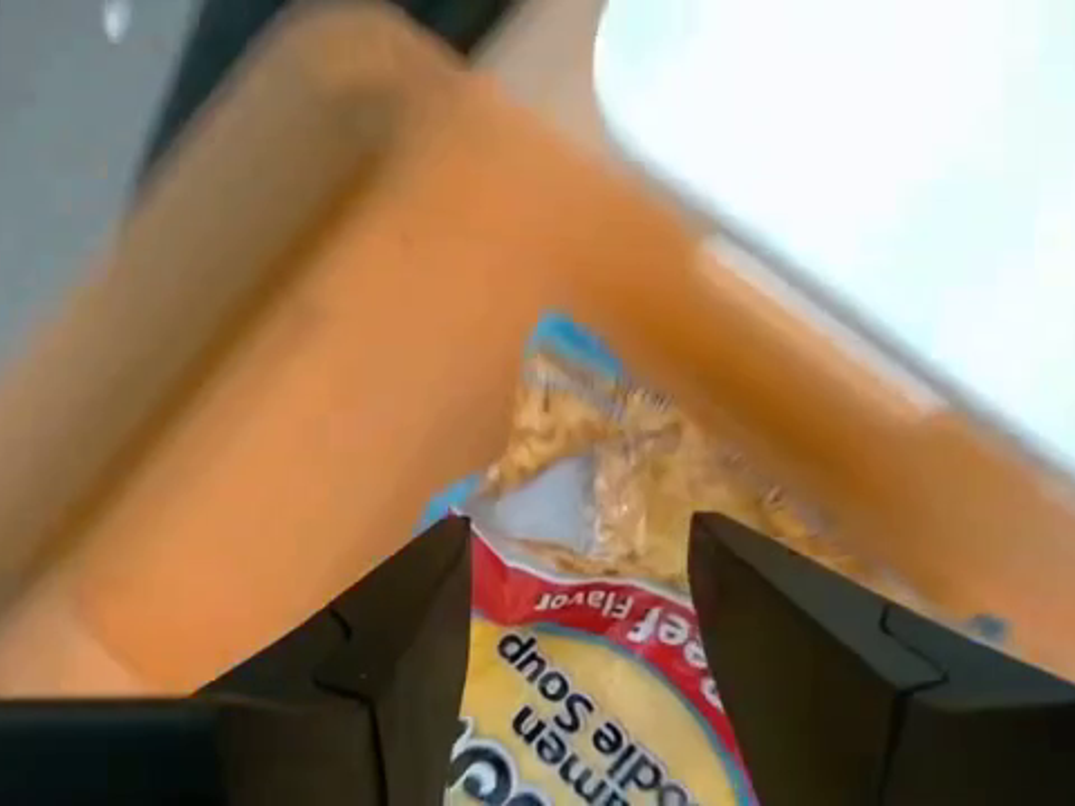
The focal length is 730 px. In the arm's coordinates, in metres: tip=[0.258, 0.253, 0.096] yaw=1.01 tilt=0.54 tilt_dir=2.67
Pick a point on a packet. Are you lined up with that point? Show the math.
Packet: at (596, 558)
Where the gripper would land: (567, 541)
Gap right in the image: about 0.006 m
Gap up in the image: about -0.004 m
Image right, in the arm's axes = (cos(yaw), sin(yaw)) = (cos(1.01), sin(1.01)) = (0.532, 0.847)
Image up, in the arm's axes = (-sin(yaw), cos(yaw)) = (-0.847, 0.532)
Move = gap right * image right + gap up * image up = 0.006 * (0.532, 0.847) + (-0.004) * (-0.847, 0.532) = (0.007, 0.003) m
Target = tip + move = (0.258, 0.253) + (0.007, 0.003) = (0.265, 0.256) m
Distance to move = sqrt(0.007^2 + 0.003^2) = 0.008 m
Lined up (within 0.02 m)? 0.008 < 0.02, so yes
